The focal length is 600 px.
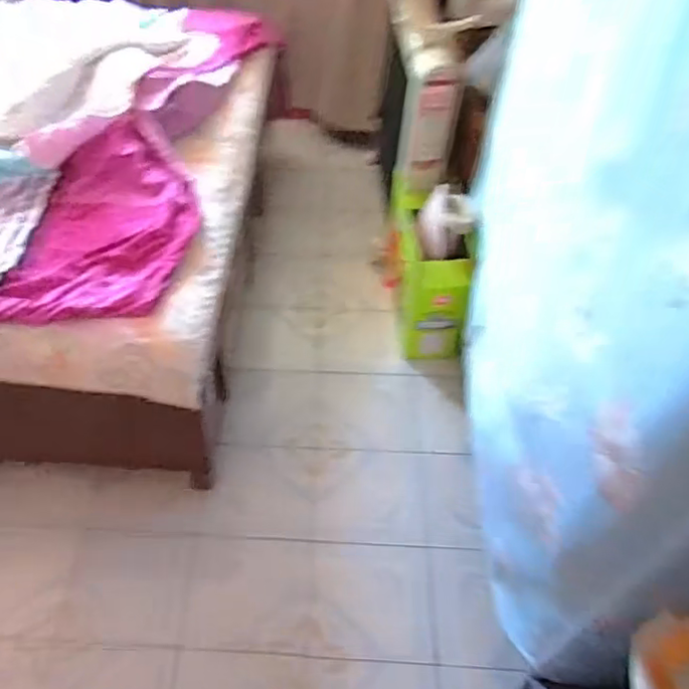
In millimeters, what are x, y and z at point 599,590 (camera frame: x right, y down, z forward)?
(360, 356, 844)

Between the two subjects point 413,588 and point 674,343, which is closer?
point 674,343

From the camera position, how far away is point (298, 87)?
2491 millimetres

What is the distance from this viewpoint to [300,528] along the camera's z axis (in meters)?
1.462

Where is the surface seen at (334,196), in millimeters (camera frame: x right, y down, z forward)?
(-51, -468, 2180)

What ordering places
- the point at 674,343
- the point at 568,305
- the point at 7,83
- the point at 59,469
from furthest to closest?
the point at 7,83
the point at 59,469
the point at 568,305
the point at 674,343

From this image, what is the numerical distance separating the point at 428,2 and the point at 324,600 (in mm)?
1874

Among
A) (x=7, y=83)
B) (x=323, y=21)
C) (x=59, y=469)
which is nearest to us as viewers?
(x=59, y=469)

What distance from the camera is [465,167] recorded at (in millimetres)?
1867

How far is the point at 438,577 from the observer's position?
4.438 ft

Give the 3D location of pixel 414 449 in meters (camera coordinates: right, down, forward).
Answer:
(0.195, 0.313, 1.718)

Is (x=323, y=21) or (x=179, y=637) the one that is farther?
(x=323, y=21)

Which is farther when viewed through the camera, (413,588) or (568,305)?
(413,588)

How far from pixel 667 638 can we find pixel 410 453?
0.963 m

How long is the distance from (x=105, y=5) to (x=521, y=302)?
5.610ft

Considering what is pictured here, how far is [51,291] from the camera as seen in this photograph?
1.210m

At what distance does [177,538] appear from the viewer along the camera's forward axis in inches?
55.97

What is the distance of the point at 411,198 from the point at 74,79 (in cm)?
96.8

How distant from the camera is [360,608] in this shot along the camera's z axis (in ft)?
4.249

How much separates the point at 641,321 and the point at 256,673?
1.003m

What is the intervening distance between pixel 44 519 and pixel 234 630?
0.575 metres

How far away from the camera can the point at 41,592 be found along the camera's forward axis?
1.287 meters

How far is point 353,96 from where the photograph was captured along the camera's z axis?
7.765 ft
